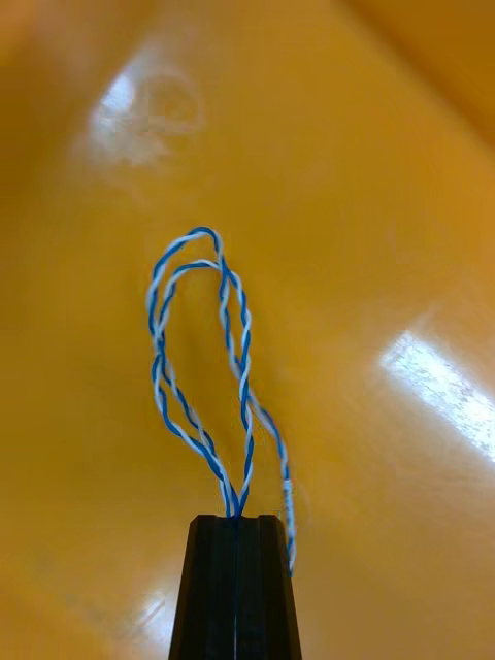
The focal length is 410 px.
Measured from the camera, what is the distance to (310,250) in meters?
0.13

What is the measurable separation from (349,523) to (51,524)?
0.10 meters

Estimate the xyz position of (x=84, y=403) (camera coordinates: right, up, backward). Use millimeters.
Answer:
(-51, -25, -135)

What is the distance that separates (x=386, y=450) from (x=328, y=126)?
104 millimetres

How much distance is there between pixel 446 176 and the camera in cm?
12.2

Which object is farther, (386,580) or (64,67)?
(386,580)

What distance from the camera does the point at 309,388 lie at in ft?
0.43

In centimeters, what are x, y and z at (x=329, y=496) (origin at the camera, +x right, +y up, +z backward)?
(3.1, -5.7, -13.8)

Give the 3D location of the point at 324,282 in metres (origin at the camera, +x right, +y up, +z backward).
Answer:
(0.027, 0.015, -0.128)

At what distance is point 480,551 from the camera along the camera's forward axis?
0.14 m

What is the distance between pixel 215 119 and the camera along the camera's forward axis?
0.12 metres

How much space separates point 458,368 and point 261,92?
10.6 centimetres

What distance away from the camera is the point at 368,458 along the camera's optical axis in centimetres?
13.6

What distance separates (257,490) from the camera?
13.8 cm

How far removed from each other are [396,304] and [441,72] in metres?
0.07

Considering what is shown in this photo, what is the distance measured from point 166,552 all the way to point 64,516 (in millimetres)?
38

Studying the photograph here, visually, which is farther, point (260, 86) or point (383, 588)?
point (383, 588)

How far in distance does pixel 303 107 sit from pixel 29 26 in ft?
0.27

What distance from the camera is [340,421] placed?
13.4cm

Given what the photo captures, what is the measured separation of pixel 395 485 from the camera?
137 millimetres

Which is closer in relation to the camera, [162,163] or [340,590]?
[162,163]
